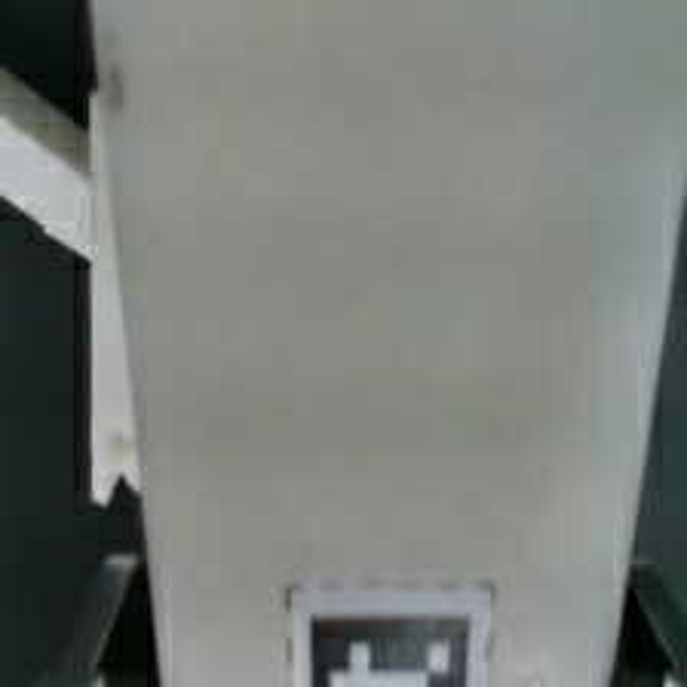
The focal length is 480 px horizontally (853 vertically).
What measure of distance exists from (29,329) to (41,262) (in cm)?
2.4

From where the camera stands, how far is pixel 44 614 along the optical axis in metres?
0.30

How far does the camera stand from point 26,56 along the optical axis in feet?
0.74

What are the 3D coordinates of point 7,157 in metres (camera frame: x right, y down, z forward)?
(-0.152, -0.045, 0.216)

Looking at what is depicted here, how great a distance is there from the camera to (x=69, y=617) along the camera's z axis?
0.970ft

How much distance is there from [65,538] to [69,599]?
0.03 meters

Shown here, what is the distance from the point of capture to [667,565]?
27.5cm

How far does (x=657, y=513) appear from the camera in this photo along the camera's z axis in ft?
0.88

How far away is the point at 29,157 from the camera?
0.22 m

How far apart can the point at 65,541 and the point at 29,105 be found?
143mm

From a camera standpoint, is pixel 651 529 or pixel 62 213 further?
pixel 651 529

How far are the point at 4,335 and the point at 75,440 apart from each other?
46 mm

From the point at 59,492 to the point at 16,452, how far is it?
26 millimetres

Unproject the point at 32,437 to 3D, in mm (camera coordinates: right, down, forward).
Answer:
(-175, 31, 269)

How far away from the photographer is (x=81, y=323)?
25.2 cm

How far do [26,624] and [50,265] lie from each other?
13.9cm

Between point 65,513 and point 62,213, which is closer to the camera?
point 62,213

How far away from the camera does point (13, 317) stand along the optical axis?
253mm

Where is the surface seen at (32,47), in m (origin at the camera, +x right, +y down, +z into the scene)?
(-0.146, -0.076, 0.224)

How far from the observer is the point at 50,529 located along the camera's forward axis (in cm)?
28.2
